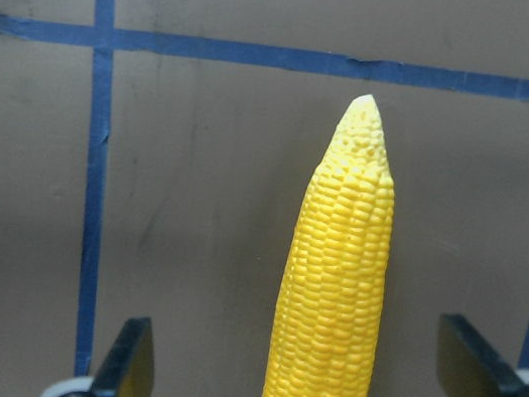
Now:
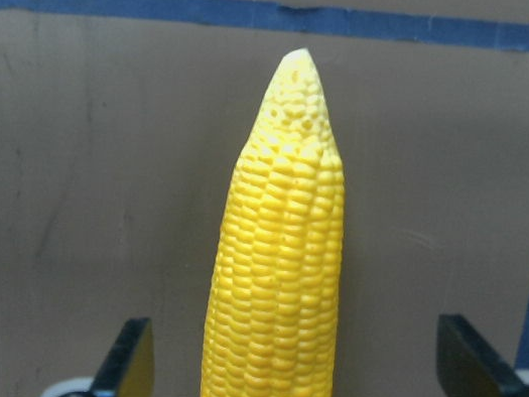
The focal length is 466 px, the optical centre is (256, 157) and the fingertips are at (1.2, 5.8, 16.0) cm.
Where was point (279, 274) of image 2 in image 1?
[344, 264]
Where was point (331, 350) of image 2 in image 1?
[376, 328]
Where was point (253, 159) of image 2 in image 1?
[327, 176]
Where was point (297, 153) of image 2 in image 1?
[362, 174]
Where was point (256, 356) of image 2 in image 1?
[322, 326]
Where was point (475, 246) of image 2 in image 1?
[491, 256]
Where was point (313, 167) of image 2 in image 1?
[374, 185]
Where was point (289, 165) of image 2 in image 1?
[356, 182]
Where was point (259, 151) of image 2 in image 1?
[332, 171]
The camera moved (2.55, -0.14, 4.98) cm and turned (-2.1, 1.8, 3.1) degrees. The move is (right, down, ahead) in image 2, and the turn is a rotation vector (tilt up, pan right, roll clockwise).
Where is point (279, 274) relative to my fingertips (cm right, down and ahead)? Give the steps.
Match in image 1: (344, 264)
Lens distortion: small
Without the rotation = (344, 264) rotated by (2.1, -1.8, -3.1) degrees = (333, 241)
Parallax in x = 333 - 279 = 54 px
Pixels from centre = 333 - 256 = 77 px
Depth = (focal length * move right - pixels from centre * move ahead) / parallax = (466 * 2.55 - 77 * 4.98) / 54 = (1188.3 - 383.46) / 54 = 804.84 / 54 = 14.9 cm
Right of the camera = (x - centre x) * depth / focal length = (279 - 256) * 14.9 / 466 = 0.7 cm
Down from the camera = (y - centre y) * depth / focal length = (274 - 157) * 14.9 / 466 = 3.7 cm
Offset = (right, down, depth) - fingertips = (0.7, 3.7, 14.9) - (1.2, 5.8, 16.0) = (-0.5, -2.1, -1.1) cm
Between the fingers? no
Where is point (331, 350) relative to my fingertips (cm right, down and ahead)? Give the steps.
Match in image 1: (376, 328)
Lens distortion: small
Without the rotation = (376, 328) rotated by (2.1, -1.8, -3.1) degrees = (368, 301)
Parallax in y = 301 - 350 = -49 px
Pixels from centre = 301 - 157 = 144 px
Depth = (focal length * move down - pixels from centre * move ahead) / parallax = (466 * (-0.14) - 144 * 4.98) / (-49) = (-65.24 - 717.12) / (-49) = -782.36 / (-49) = 16.0 cm
Right of the camera = (x - centre x) * depth / focal length = (331 - 256) * 16.0 / 466 = 2.6 cm
Down from the camera = (y - centre y) * depth / focal length = (350 - 157) * 16.0 / 466 = 6.6 cm
Offset = (right, down, depth) - fingertips = (2.6, 6.6, 16.0) - (1.2, 5.8, 16.0) = (1.4, 0.8, 0.0) cm
Between the fingers? yes
